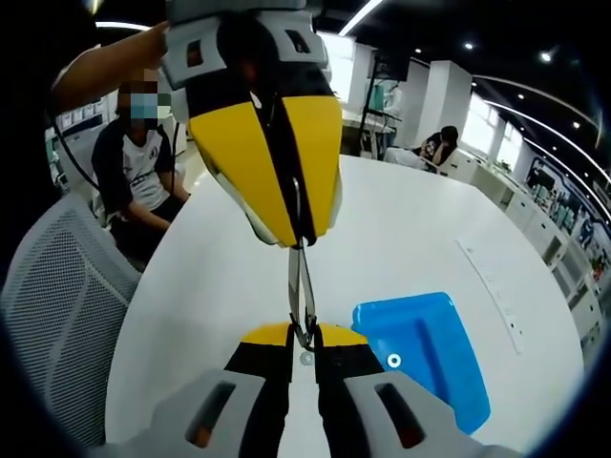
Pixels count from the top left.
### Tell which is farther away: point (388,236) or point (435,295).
That would be point (388,236).

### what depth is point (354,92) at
124.8 in or so.

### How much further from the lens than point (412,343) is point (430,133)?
Just about 116.2 in.

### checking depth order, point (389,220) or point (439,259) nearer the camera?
Point (439,259) is closest.

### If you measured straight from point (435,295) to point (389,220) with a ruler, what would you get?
Best guess: 8.7 in.

